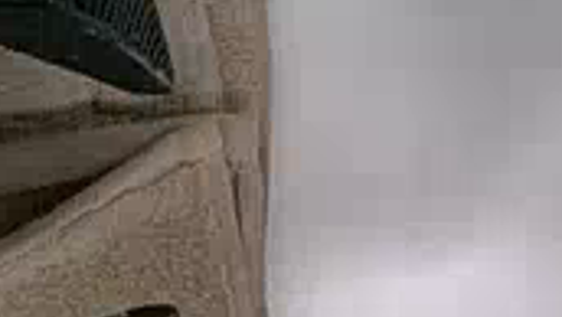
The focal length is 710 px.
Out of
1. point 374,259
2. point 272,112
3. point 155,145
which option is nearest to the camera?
point 155,145

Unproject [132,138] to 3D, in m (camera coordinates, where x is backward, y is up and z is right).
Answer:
(-0.265, 0.006, -0.050)

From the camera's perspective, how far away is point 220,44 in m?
0.273

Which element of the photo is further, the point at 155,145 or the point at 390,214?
the point at 390,214

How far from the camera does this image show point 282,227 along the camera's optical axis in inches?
12.89

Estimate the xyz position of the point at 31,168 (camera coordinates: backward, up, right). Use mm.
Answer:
(-257, -4, -81)

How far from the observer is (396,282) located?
0.361m

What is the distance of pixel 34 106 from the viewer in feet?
0.845

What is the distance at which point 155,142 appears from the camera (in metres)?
0.266

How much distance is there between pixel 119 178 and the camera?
263mm

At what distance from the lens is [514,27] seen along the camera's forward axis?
33.1 centimetres

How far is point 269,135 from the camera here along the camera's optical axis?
29.0 centimetres

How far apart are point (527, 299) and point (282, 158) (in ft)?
0.616

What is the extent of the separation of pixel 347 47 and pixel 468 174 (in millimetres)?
99

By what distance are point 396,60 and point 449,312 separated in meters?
0.150

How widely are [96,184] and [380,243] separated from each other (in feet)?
0.472

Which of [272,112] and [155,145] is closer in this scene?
[155,145]

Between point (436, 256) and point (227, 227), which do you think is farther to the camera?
point (436, 256)

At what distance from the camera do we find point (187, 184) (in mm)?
271

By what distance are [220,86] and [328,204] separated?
0.085 metres

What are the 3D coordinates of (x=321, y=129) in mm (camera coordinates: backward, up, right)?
(-315, 13, 19)

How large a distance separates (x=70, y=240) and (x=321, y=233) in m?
0.116

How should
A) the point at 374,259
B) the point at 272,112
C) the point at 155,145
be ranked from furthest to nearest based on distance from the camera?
1. the point at 374,259
2. the point at 272,112
3. the point at 155,145
